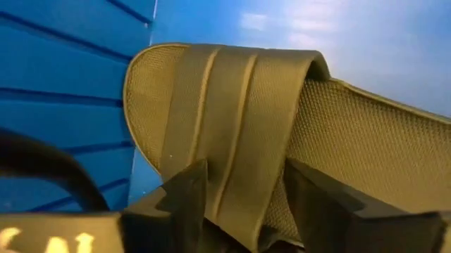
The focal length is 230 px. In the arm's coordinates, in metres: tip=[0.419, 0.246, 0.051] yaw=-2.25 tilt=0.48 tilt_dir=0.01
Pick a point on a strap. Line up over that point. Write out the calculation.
Strap: pixel (239, 119)
Where the gripper would land: (248, 168)
Gap right in the picture ≈ -0.003 m
Gap up in the picture ≈ 0.023 m
Picture right, in the arm's axes = (cos(yaw), sin(yaw)) = (cos(-2.25), sin(-2.25)) = (-0.628, -0.778)
Picture up, in the arm's axes = (-sin(yaw), cos(yaw)) = (0.778, -0.628)
Move = gap right × picture right + gap up × picture up = -0.003 × (-0.628, -0.778) + 0.023 × (0.778, -0.628) = (0.020, -0.012) m
New position = tip + move = (0.419, 0.246) + (0.020, -0.012) = (0.439, 0.234) m
Length of the move = √(0.020² + (-0.012)²) = 0.023 m
Lined up to begin with (within 0.02 m)? 0.023 ≥ 0.02, so no
